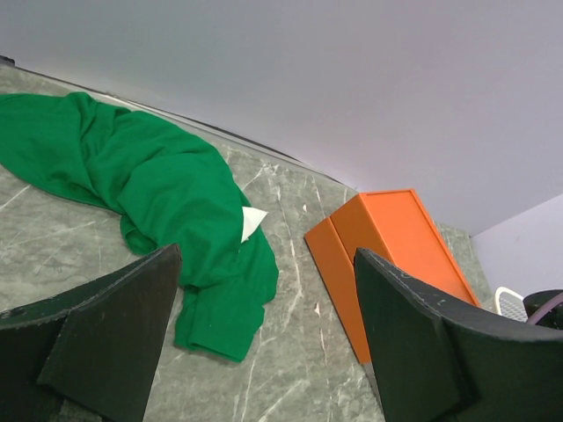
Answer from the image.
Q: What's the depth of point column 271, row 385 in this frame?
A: about 450 millimeters
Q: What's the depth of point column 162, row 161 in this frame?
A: about 466 millimeters
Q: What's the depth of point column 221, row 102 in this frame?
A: about 587 millimeters
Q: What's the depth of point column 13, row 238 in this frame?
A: about 373 millimeters
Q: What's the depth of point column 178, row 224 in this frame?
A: about 443 millimeters
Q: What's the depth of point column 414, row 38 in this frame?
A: about 502 millimeters
